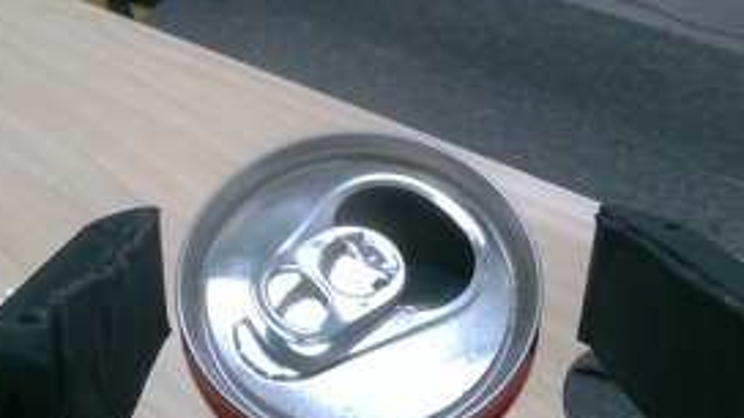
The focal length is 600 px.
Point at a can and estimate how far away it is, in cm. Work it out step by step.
Pixel: (356, 285)
Opposite edges: (181, 329), (537, 329)
Span in the image = 537 − 181 = 356 px
Real span ≈ 5.1 cm
Distance from the camera = focal length × real span / span in the image = 600 × 5.1 / 356 = 8.6 cm
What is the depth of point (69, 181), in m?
0.295
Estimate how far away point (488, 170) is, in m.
0.283
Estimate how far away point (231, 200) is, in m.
0.098
